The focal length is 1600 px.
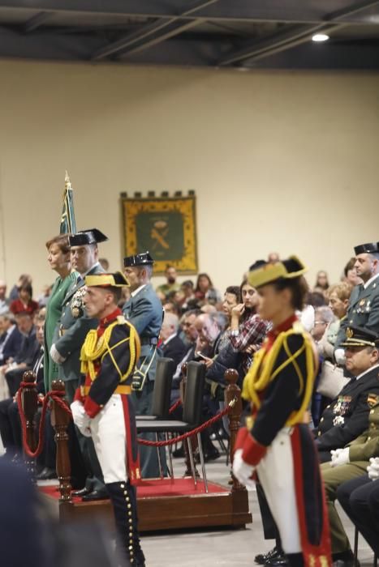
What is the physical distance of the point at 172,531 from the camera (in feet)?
29.5

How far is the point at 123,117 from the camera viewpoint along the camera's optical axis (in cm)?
2434

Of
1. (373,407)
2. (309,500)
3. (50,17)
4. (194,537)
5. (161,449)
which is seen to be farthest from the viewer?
(50,17)

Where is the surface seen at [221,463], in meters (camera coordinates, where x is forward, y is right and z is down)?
(12.99, 0.26, 1.46)

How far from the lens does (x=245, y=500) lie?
8.94 m

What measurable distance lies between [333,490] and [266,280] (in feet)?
6.78

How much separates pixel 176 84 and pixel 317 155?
277 cm

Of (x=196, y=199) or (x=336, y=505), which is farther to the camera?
(x=196, y=199)

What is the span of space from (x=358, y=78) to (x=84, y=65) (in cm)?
494

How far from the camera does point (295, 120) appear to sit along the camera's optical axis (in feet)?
84.5

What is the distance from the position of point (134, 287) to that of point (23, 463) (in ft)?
30.2

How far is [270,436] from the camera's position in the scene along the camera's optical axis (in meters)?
4.90

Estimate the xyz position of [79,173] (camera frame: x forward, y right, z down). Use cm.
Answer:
(2407, -165, -165)

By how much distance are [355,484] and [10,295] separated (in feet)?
53.3

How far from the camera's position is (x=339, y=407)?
294 inches

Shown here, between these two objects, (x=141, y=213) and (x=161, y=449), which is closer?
(x=161, y=449)

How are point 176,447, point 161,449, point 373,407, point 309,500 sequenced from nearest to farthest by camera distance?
point 309,500
point 373,407
point 161,449
point 176,447

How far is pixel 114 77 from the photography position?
2425 cm

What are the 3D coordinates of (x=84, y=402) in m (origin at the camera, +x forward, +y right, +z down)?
(6.97, -0.46, 0.52)

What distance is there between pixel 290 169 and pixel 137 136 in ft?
9.12

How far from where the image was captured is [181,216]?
2493 cm

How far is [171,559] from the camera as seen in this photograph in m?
7.82

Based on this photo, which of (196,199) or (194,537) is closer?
(194,537)
